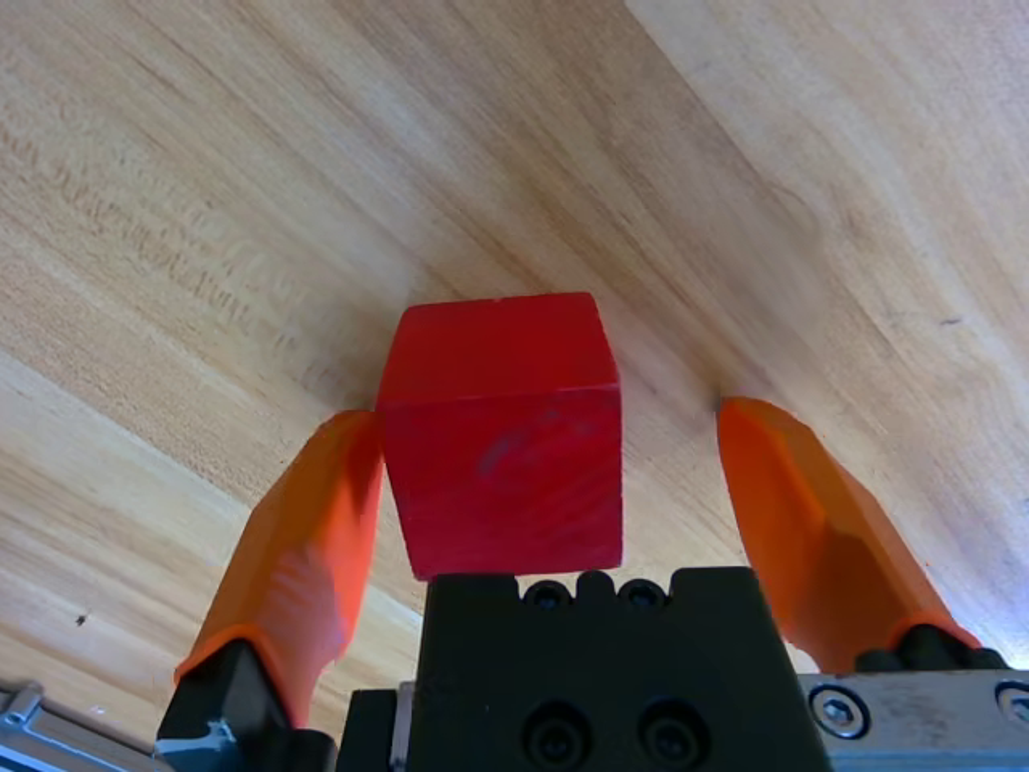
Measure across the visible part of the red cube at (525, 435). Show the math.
Physical size ≈ 3.9 cm
Opposite edges: (382, 445), (621, 429)
Size in the image = √((621 − 382)² + (445 − 429)²) = 240 px
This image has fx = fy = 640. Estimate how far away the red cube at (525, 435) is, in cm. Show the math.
Distance from the camera = focal length × physical size / size in the image = 640 × 3.9 / 240 = 10.4 cm
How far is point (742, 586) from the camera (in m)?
0.077
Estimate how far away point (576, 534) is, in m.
0.114
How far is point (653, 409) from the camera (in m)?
0.149
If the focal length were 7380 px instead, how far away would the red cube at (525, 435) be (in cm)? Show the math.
Distance from the camera = focal length × physical size / size in the image = 7380 × 3.9 / 240 = 119.9 cm
